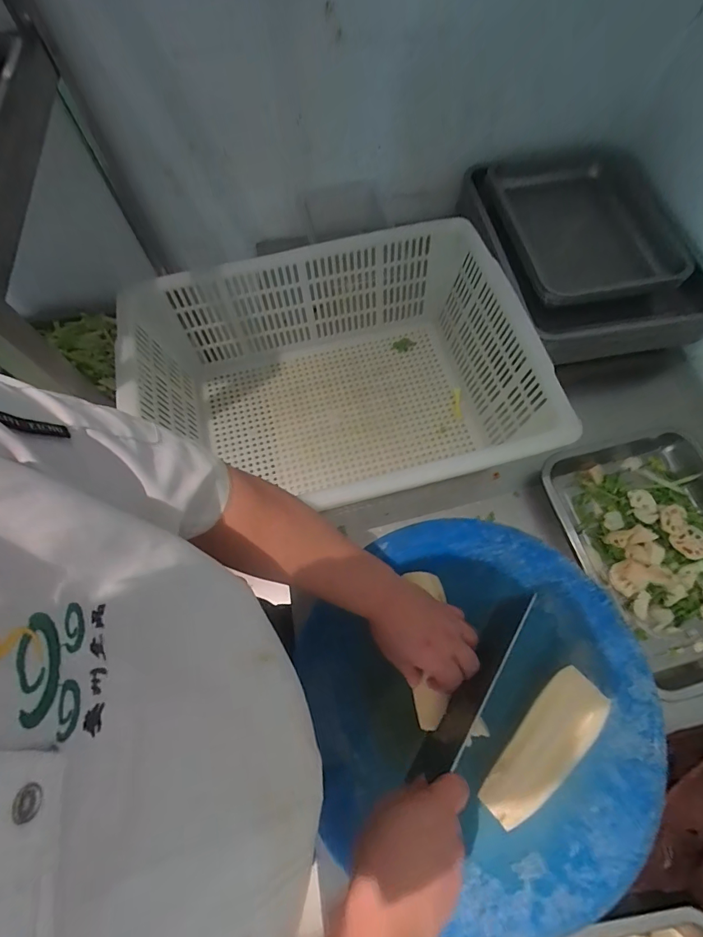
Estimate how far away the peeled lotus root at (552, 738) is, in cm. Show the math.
Edge pixels: (594, 684), (492, 816)
Actual size ≈ 17.7 cm
Size in pixels = √((594 - 492)² + (816 - 684)²) = 167 px
Focal length ≈ 400 px
Distance = focal length · actual size / size in pixels = 400 · 17.7 / 167 = 42.4 cm
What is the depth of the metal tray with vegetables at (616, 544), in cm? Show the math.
Edge pixels: (618, 444), (680, 698)
Actual size ≈ 37.8 cm
Size in pixels = √((680 - 618)² + (698 - 444)²) = 261 px
Distance = focal length · actual size / size in pixels = 400 · 37.8 / 261 = 57.9 cm
